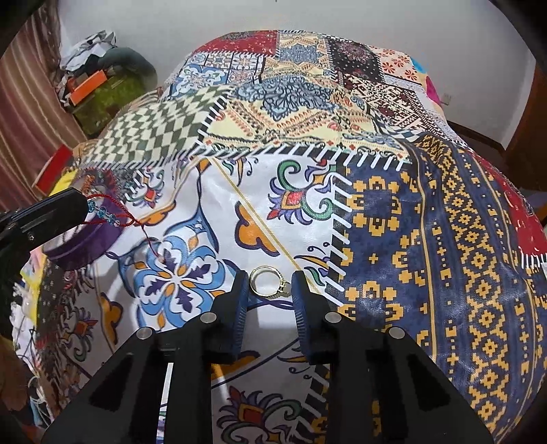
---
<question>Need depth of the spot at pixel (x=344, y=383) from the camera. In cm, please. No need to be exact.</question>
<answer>4cm</answer>
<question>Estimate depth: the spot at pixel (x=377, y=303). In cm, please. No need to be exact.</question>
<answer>11cm</answer>
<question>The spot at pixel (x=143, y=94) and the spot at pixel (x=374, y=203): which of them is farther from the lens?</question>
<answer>The spot at pixel (x=143, y=94)</answer>
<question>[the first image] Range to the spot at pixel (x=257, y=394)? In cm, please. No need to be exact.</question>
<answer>8cm</answer>
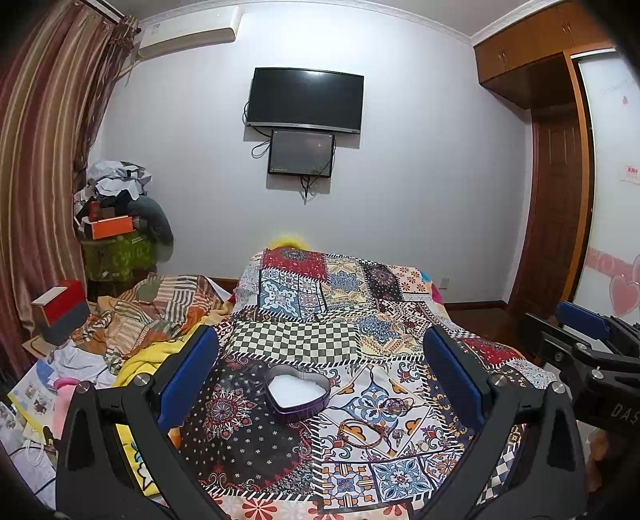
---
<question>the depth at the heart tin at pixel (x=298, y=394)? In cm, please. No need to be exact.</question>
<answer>32cm</answer>
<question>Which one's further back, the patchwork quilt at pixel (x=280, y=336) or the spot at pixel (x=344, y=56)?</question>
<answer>The spot at pixel (x=344, y=56)</answer>
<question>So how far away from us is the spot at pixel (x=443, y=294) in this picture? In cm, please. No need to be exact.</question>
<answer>189cm</answer>
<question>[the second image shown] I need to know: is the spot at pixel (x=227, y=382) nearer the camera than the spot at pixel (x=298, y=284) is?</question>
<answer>Yes</answer>
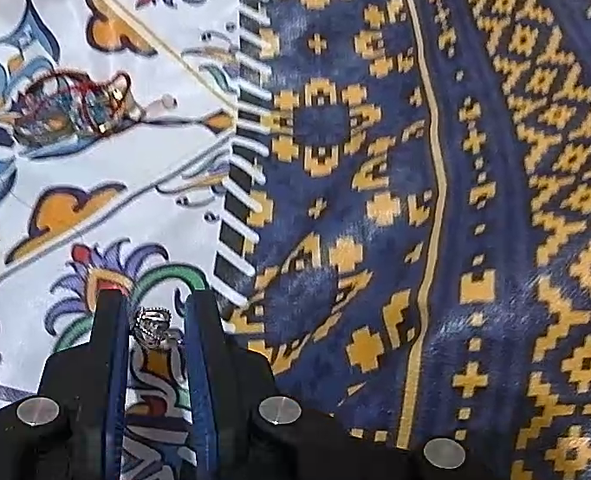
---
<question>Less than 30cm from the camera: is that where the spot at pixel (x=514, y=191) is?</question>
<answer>Yes</answer>
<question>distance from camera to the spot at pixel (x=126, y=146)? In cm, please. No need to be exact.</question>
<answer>17cm</answer>
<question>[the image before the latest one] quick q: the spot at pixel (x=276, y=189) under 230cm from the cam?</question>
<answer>Yes</answer>
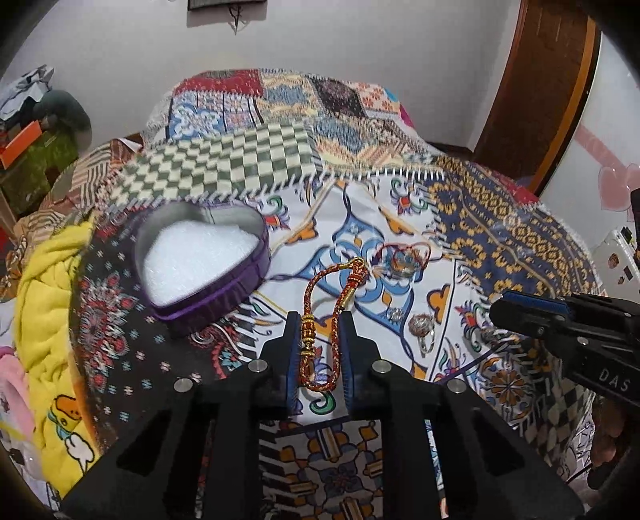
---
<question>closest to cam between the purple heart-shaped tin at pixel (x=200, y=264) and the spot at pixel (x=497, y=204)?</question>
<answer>The purple heart-shaped tin at pixel (x=200, y=264)</answer>
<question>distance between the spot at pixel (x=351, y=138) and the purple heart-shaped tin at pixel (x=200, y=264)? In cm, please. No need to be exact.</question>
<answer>26cm</answer>
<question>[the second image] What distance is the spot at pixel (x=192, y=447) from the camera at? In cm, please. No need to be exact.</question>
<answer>21cm</answer>
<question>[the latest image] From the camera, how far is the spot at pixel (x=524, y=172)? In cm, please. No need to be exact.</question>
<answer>131cm</answer>
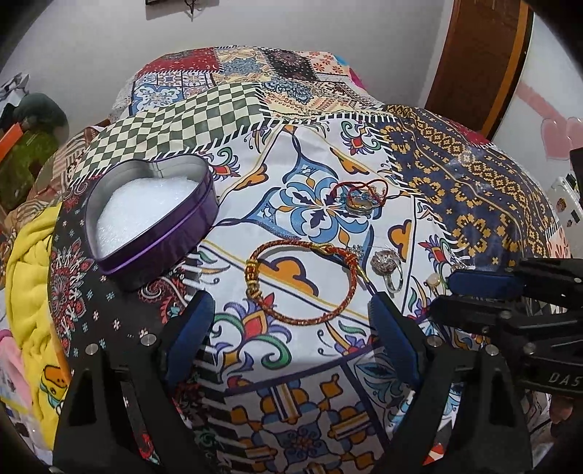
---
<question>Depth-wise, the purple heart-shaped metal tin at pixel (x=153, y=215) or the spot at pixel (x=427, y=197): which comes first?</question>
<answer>The purple heart-shaped metal tin at pixel (x=153, y=215)</answer>
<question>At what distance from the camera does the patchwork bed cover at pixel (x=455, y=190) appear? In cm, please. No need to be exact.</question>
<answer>18cm</answer>
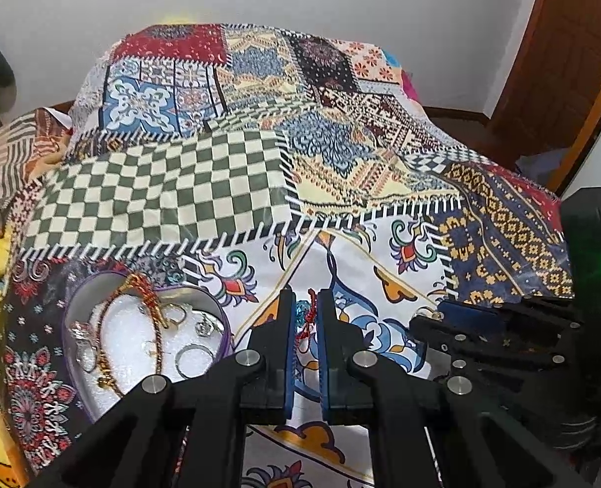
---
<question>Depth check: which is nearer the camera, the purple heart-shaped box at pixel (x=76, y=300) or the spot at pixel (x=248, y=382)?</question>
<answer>The spot at pixel (x=248, y=382)</answer>
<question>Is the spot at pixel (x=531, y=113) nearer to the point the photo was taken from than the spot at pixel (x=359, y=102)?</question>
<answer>No</answer>
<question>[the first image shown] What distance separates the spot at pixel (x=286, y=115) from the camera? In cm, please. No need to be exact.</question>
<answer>18cm</answer>
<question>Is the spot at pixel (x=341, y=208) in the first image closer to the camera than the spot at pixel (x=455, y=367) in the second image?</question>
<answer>No</answer>
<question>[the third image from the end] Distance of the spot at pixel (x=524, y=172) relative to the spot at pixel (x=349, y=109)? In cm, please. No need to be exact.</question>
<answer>165cm</answer>
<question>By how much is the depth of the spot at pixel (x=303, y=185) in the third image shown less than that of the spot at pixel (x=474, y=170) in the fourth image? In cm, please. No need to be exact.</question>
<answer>12cm</answer>
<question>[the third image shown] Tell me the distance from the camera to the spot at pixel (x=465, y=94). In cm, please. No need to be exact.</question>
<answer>15cm</answer>
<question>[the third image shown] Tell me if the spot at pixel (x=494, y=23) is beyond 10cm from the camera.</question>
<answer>Yes</answer>
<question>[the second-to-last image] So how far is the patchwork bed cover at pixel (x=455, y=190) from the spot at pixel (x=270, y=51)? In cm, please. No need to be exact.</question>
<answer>67cm</answer>
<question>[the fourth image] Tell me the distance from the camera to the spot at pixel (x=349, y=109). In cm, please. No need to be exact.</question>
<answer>59cm</answer>
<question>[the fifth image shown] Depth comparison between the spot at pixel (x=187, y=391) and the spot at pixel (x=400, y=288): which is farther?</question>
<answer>The spot at pixel (x=400, y=288)</answer>
